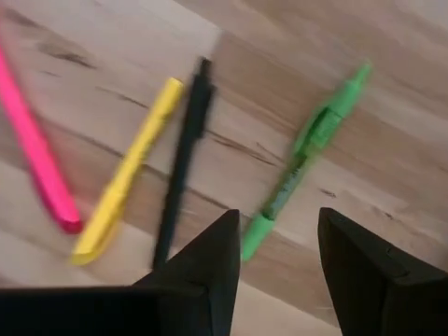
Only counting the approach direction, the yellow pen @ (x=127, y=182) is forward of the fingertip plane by 6.9 centimetres.
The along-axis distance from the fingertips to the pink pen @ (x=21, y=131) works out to 7.4 centimetres.
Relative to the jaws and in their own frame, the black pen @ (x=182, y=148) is 4.8 centimetres left, 0.6 centimetres up and 6.8 centimetres forward.
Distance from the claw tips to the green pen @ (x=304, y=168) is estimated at 6.8 centimetres.
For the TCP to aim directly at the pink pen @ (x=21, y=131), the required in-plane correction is 14.2 centimetres left and 1.5 centimetres up.
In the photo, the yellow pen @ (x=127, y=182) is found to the left of the gripper.
